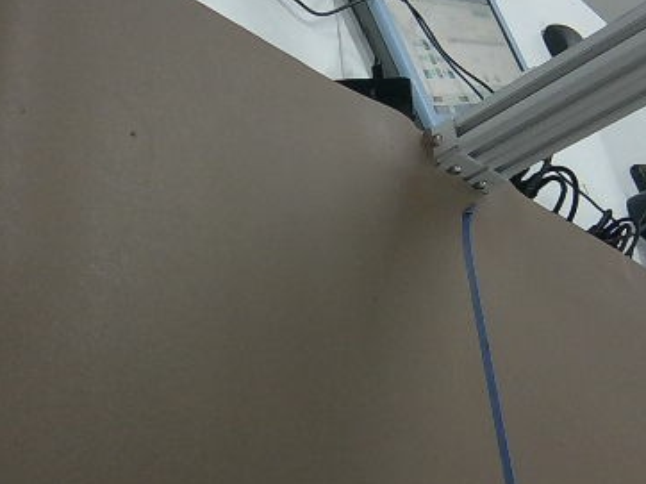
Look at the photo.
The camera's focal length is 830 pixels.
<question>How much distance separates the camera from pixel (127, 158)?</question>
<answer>39.5 centimeters.</answer>
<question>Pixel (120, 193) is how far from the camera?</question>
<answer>38.3 centimeters.</answer>
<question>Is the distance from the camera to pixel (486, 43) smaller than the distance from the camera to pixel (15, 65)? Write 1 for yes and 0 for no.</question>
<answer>0</answer>
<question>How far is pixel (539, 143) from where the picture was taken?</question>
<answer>58.3 centimeters.</answer>
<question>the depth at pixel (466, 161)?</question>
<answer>59.7 centimeters.</answer>
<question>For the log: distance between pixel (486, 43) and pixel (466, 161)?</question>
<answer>43.1 centimeters.</answer>
